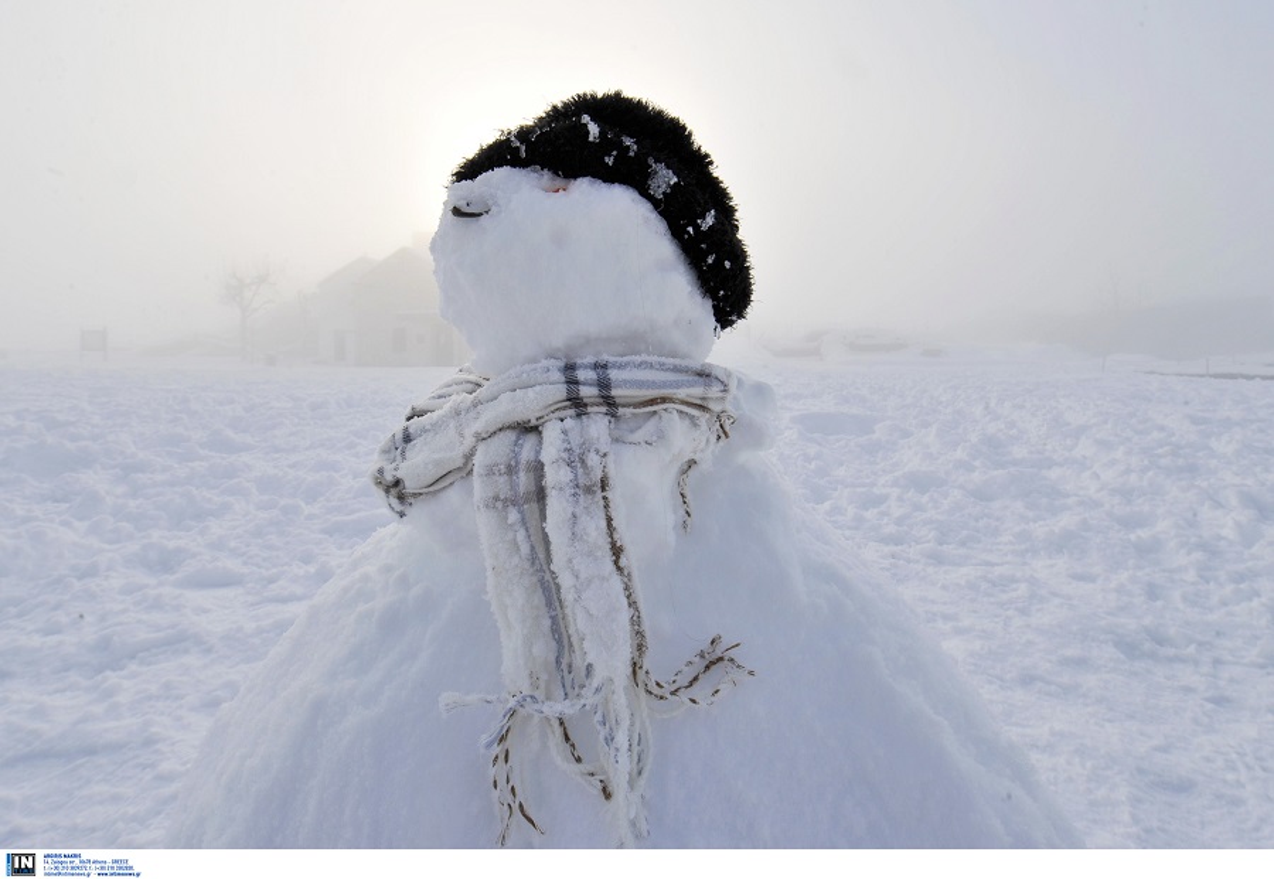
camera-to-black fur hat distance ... 79.1 centimeters
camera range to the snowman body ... 81.9 centimeters
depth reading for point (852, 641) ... 80.0 centimeters
